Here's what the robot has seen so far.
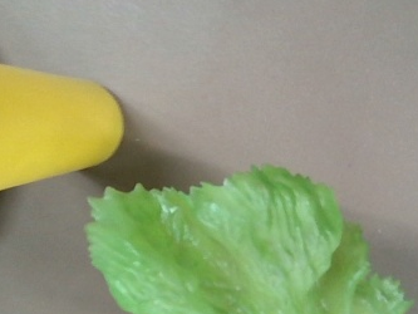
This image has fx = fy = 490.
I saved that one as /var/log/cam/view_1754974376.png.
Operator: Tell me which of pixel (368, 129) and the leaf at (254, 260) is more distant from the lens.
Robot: Pixel (368, 129)
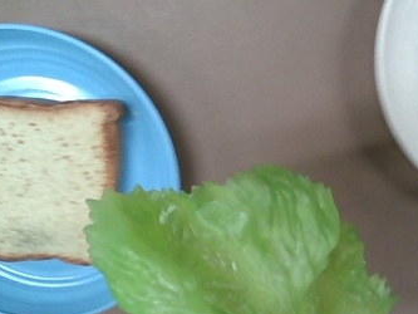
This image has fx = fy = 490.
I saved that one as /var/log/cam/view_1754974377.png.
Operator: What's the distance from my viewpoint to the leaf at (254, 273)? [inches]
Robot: 5.8 in
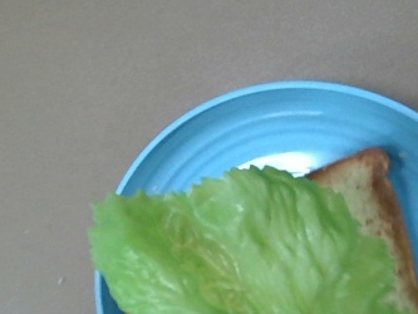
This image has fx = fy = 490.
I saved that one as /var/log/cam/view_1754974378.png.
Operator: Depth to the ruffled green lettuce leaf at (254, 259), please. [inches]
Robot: 5.8 in
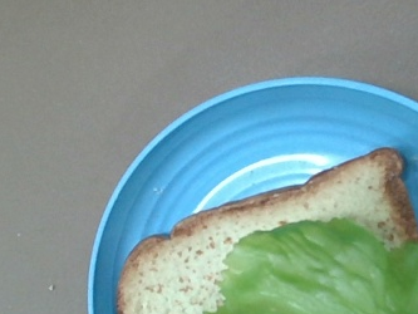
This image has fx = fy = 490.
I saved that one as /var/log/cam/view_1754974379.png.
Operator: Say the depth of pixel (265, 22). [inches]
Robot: 9.3 in
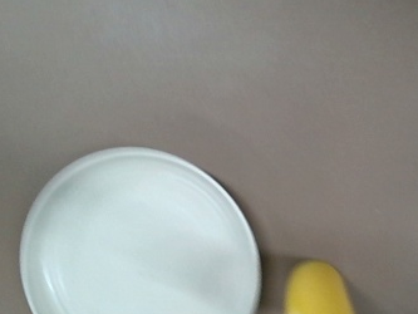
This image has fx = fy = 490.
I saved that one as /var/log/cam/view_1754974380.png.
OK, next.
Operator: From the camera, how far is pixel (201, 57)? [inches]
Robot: 16.0 in
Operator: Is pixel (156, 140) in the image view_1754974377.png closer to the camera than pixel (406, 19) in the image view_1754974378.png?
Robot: No
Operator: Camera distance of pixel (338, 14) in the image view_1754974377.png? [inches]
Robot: 12.1 in
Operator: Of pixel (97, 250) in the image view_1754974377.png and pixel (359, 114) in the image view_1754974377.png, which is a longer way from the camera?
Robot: Pixel (359, 114) in the image view_1754974377.png
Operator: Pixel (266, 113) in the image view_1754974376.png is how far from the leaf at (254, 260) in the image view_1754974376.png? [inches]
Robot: 4.7 in
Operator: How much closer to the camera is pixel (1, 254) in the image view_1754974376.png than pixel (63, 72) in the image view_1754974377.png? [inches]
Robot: 1.8 in
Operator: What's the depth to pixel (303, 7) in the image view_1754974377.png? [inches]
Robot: 12.2 in
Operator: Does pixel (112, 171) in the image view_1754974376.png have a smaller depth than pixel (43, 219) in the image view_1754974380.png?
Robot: Yes
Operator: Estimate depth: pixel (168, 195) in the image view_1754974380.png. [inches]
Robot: 16.0 in
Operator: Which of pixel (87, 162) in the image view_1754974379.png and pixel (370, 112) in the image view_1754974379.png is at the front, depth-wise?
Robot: Pixel (370, 112) in the image view_1754974379.png
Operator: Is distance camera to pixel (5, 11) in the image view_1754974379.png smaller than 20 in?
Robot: Yes
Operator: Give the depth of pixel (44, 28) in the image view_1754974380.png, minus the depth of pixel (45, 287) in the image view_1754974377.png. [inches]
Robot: 2.9 in
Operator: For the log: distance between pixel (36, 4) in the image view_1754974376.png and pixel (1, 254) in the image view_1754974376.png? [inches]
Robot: 5.5 in
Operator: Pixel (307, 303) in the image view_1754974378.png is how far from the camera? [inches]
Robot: 5.7 in
